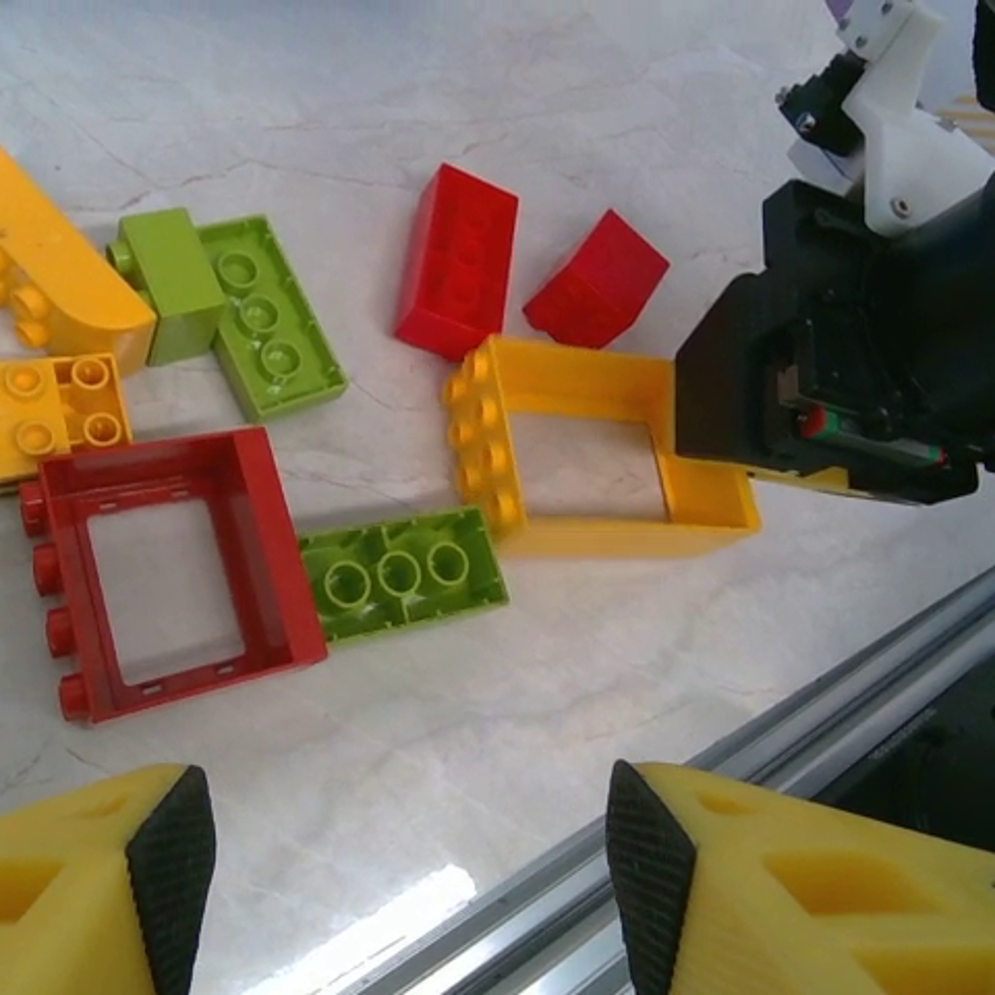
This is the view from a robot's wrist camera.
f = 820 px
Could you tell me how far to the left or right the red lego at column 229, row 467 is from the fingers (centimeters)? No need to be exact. left: 5
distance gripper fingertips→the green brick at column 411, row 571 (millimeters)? 143
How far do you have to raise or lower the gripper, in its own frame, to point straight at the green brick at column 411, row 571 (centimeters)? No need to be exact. down: 5
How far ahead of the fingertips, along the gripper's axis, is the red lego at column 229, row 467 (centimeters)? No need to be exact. 14
